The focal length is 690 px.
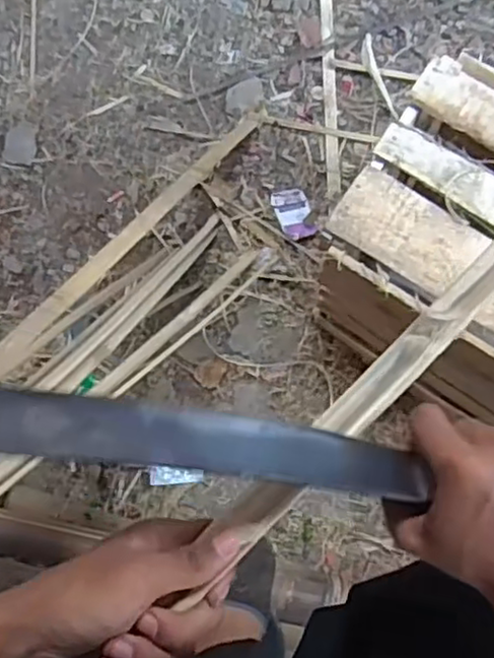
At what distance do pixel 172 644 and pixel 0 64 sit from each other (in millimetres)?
1309

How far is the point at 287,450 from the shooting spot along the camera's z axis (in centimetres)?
35.2

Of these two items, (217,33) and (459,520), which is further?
(217,33)

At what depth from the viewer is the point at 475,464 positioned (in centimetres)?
33.9

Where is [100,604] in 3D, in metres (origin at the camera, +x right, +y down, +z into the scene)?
(-0.068, 0.128, 0.324)

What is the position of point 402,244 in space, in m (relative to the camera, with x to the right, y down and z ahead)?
(0.188, -0.103, 0.825)

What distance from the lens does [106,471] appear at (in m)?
1.160

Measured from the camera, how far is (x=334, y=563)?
1142 millimetres

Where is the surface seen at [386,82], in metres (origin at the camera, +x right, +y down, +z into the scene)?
(0.272, -0.477, 1.315)

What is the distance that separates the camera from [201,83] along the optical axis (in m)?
1.337

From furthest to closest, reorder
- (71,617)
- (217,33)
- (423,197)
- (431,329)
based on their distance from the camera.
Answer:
1. (217,33)
2. (423,197)
3. (431,329)
4. (71,617)

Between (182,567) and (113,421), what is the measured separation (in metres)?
0.082

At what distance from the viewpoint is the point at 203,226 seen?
1.273m

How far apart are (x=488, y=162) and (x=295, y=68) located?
1.988ft

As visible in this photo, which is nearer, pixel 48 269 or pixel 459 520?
pixel 459 520

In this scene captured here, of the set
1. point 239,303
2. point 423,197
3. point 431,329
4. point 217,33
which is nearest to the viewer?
point 431,329

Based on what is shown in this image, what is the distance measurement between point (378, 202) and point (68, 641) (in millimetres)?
645

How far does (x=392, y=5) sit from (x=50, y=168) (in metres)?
0.754

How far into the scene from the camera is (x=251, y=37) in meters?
1.356

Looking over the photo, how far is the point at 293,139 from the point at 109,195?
0.365m

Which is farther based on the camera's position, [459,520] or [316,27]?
[316,27]

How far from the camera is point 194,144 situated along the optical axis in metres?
1.307

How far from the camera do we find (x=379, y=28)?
135.0 cm
